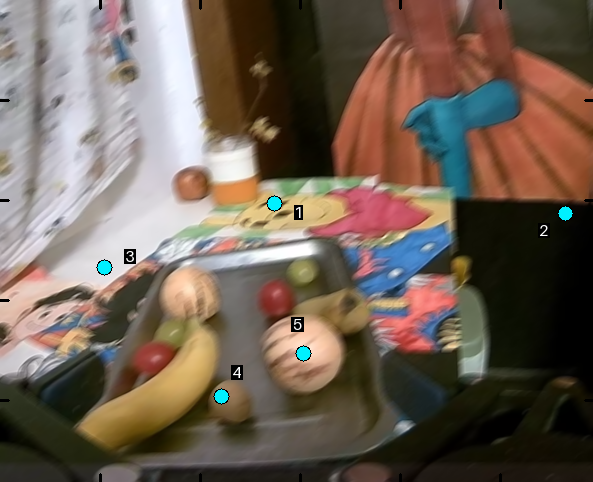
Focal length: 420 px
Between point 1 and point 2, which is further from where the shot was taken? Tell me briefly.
Point 2 is farther.
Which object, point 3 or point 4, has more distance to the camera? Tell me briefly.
Point 3 is further away.
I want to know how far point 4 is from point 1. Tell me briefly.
It's about 45.6 cm.
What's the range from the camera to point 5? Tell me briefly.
25.8 cm or so.
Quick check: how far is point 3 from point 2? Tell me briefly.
It comes to 90.9 cm.
